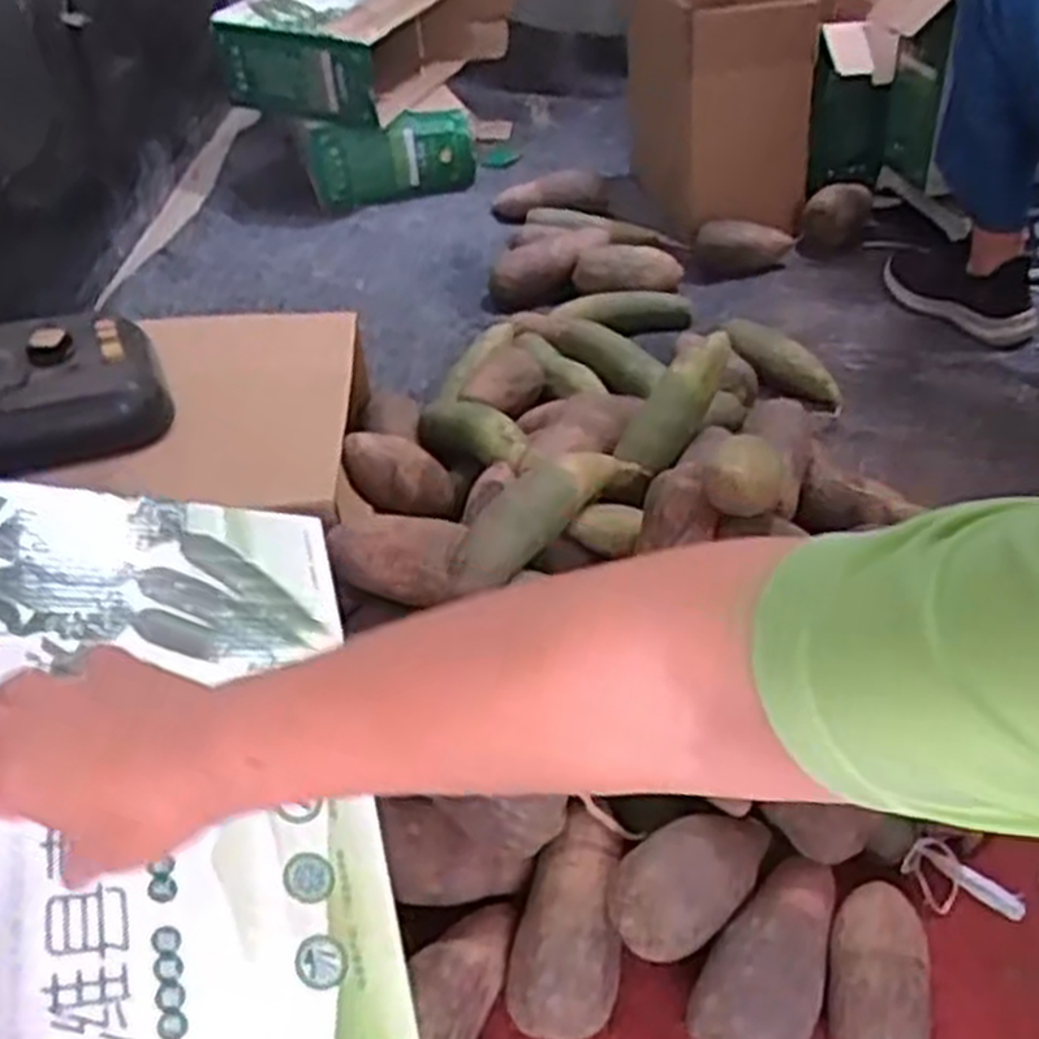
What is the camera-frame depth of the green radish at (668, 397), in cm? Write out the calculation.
Edges: (726, 333), (638, 466)
Real size across the line of sight ≈ 15.5 cm
Size in the image = √((726 - 638)² + (466 - 333)²) = 159 px
Focal length ≈ 1040 px
Depth = focal length × real size / size in the image = 1040 × 15.5 / 159 = 101.4 cm
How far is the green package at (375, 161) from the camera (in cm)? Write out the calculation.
Edges: (303, 167), (475, 153)
Real size across the line of sight ≈ 28.5 cm
Size in the image = √((475 - 303)² + (167 - 153)²) = 173 px
Depth = focal length × real size / size in the image = 1040 × 28.5 / 173 = 171.3 cm
